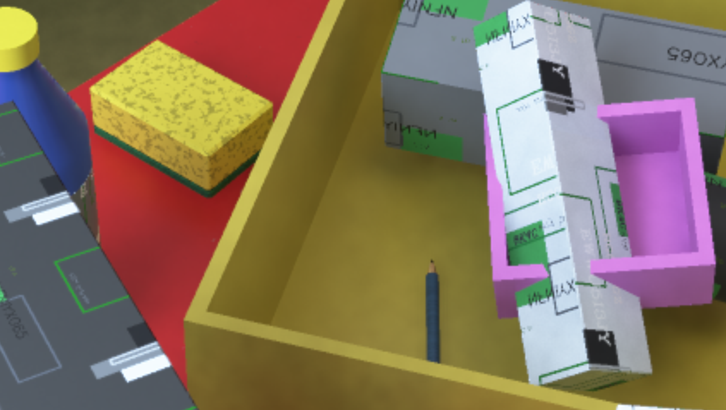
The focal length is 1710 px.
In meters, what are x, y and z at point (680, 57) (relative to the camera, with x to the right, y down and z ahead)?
(0.172, -0.080, 0.921)

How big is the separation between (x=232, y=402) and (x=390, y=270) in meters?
0.181

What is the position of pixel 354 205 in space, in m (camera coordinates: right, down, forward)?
(-0.005, 0.000, 0.992)

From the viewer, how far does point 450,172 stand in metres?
1.015

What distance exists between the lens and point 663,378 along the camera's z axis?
35.72 inches

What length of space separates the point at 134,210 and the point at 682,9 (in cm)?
36.2

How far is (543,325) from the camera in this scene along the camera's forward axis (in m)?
0.804

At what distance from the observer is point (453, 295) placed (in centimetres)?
94.4

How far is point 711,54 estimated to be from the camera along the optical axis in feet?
3.023

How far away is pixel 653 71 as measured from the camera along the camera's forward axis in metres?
0.917

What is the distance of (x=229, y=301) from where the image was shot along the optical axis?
0.815 metres

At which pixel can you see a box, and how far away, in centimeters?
(52,403), 52.9 centimeters

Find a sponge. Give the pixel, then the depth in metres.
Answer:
[181, 119], 0.989 metres

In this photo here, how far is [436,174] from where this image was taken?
1.013 m
